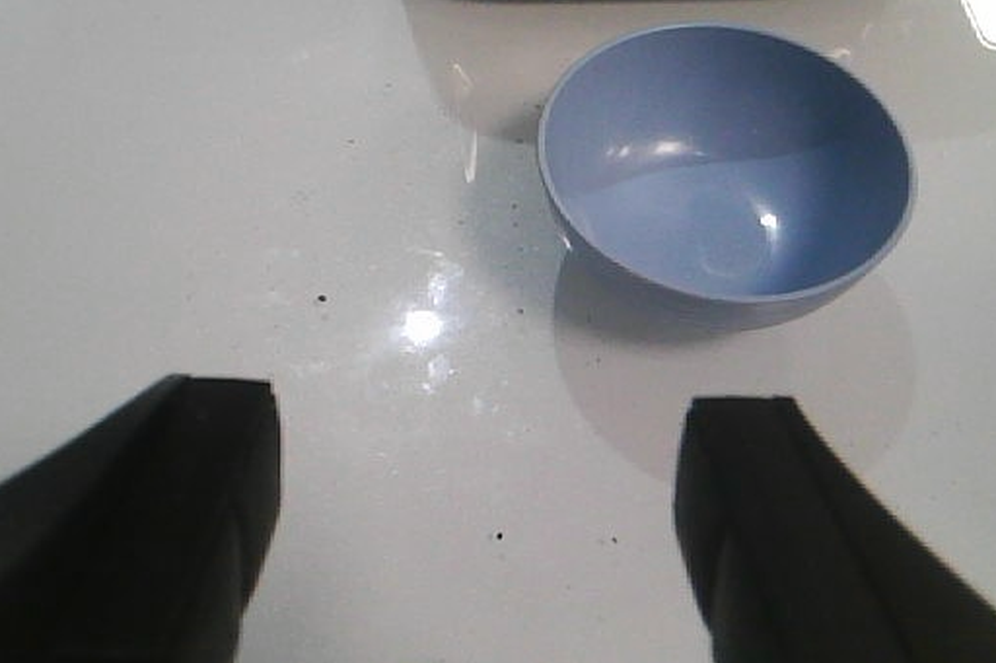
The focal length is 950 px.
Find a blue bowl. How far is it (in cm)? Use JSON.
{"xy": [722, 170], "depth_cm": 40.7}
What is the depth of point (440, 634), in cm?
30.0
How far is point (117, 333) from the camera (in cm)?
36.6
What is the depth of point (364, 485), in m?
0.329
